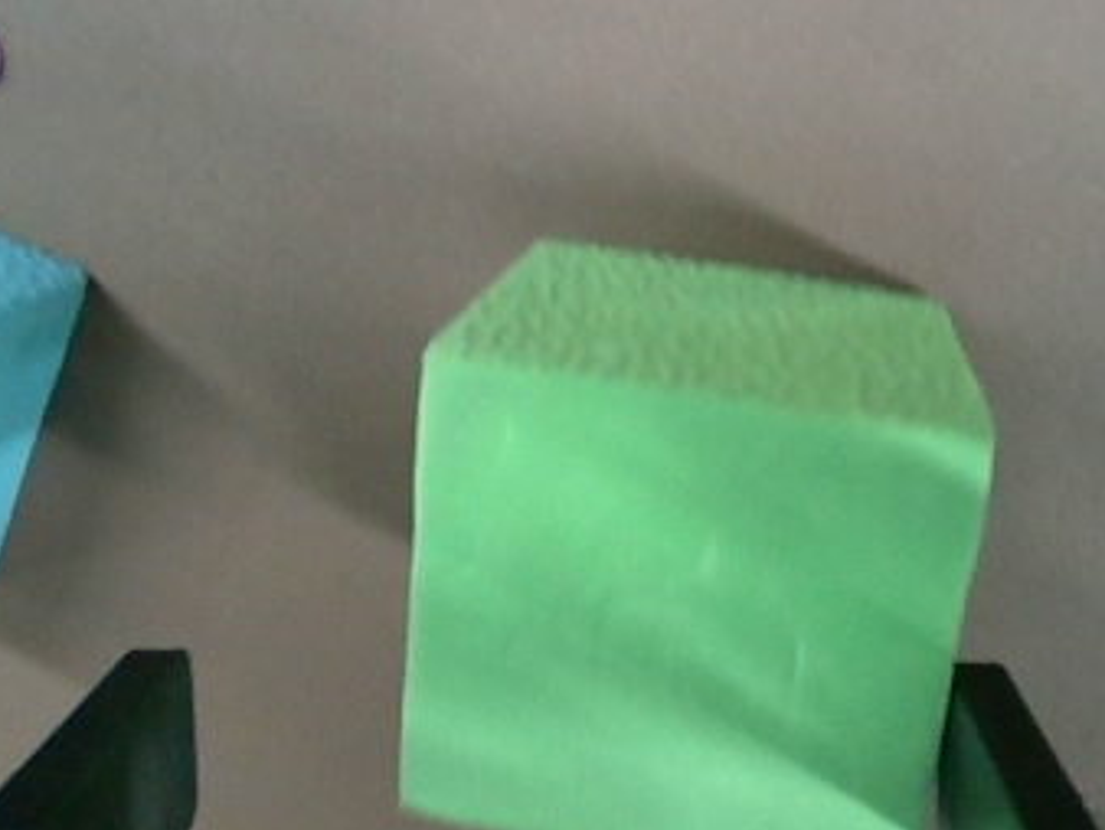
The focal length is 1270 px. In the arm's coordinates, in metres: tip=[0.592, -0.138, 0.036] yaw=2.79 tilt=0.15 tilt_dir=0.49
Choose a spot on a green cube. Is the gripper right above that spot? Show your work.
Green cube: at (697, 576)
Going straight down, the gripper lands at: (568, 725)
Offset right in the picture ≈ 0.018 m
Offset up in the picture ≈ 0.032 m
Picture right, in the arm's axes = (cos(yaw), sin(yaw)) = (cos(2.79), sin(2.79)) = (-0.939, 0.344)
Picture up, in the arm's axes = (-sin(yaw), cos(yaw)) = (-0.344, -0.939)
Move = offset right × picture right + offset up × picture up = 0.018 × (-0.939, 0.344) + 0.032 × (-0.344, -0.939) = (-0.028, -0.024) m
New position = tip + move = (0.592, -0.138) + (-0.028, -0.024) = (0.564, -0.162) m
Distance to move = √((-0.028)² + (-0.024)²) = 0.037 m
Lined up (within 0.02 m)? 0.037 ≥ 0.02, so no
